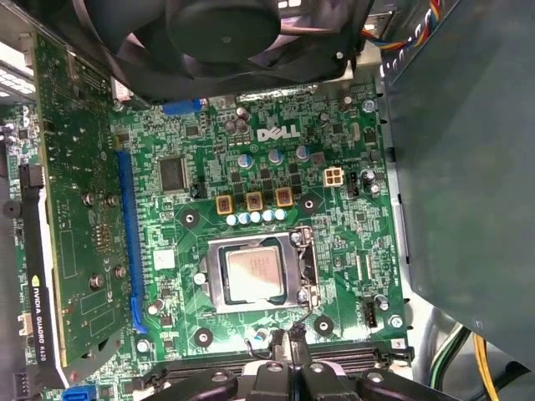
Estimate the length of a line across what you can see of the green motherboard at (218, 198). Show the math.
True size ≈ 17.8 cm
Edges: (50, 221), (386, 176)
Size in the image = √((386 − 50)² + (221 − 176)²) = 339 px
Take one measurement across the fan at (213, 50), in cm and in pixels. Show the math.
True size ≈ 10.1 cm
Edges: (82, 50), (355, 50)
Size in the image = 355 − 82 = 273 px
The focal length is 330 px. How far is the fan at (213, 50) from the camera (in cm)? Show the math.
Distance from the camera = focal length × true size ÷ size in the image = 330 × 10.1 ÷ 273 = 12.2 cm
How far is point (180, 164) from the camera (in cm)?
20.9
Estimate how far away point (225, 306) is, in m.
0.20
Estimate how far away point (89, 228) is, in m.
0.16
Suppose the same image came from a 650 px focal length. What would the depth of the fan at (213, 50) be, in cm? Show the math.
Distance from the camera = focal length × true size ÷ size in the image = 650 × 10.1 ÷ 273 = 24.0 cm
